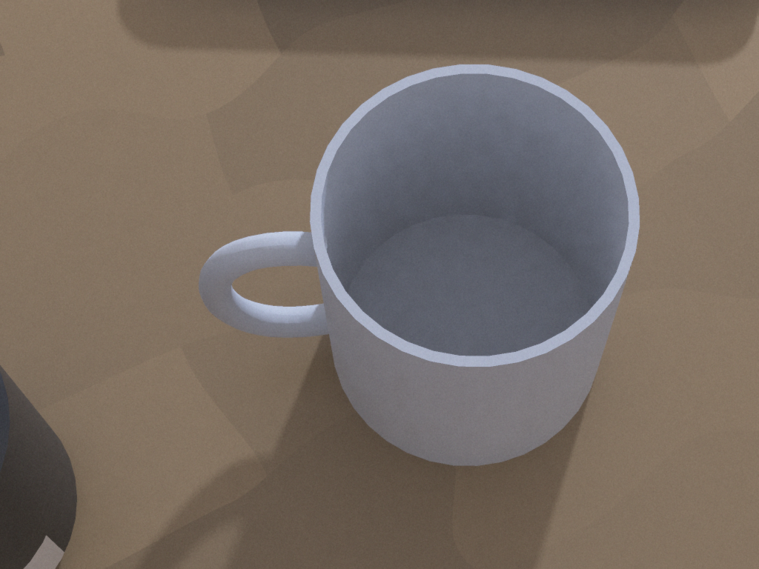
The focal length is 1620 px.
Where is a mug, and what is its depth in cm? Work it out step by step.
Position in the image: (456, 261)
Edge pixels: (323, 154), (601, 356)
Size in the image = sqrt((601 - 323)^2 + (356 - 154)^2) = 344 px
Real size ≈ 10.5 cm
Depth = focal length * real size / size in the image = 1620 * 10.5 / 344 = 49.4 cm
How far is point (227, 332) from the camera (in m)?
0.545
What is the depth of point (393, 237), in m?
0.551
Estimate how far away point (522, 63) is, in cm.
57.8
